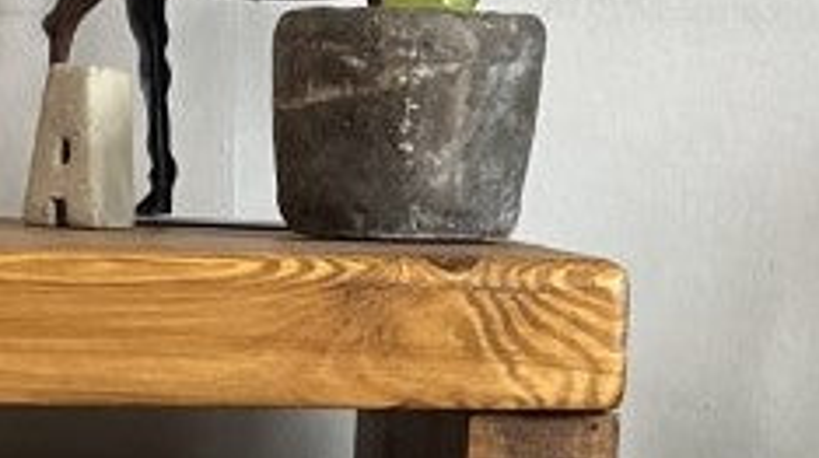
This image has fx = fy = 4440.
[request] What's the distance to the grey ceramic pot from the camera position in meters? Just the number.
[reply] 1.31
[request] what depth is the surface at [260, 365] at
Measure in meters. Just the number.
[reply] 1.22
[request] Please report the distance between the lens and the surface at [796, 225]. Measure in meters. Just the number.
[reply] 1.50
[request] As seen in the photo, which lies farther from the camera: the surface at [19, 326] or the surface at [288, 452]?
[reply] surface at [288, 452]
